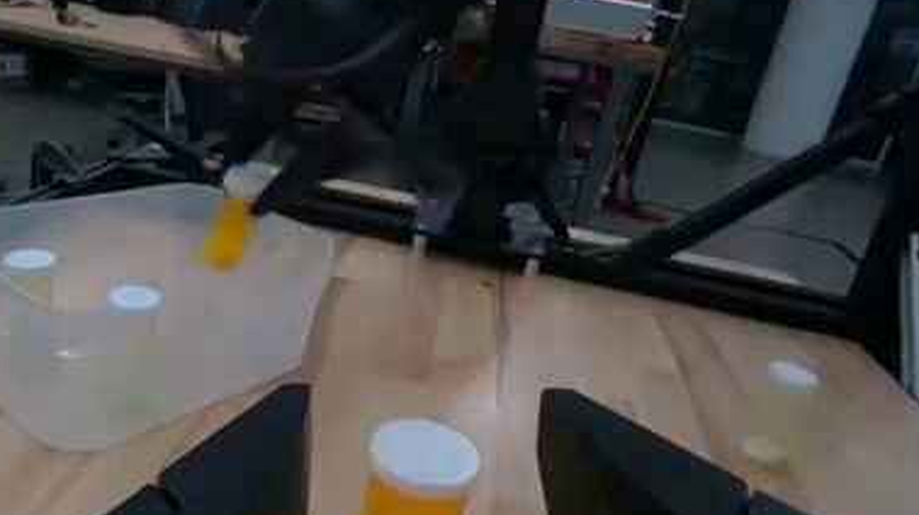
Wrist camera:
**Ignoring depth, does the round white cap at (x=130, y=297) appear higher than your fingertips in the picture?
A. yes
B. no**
A.

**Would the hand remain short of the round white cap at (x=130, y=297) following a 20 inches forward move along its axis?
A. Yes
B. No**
B.

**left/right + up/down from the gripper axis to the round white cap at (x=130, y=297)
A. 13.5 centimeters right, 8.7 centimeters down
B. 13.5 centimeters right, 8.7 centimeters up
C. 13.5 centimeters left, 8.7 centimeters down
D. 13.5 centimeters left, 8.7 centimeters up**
C.

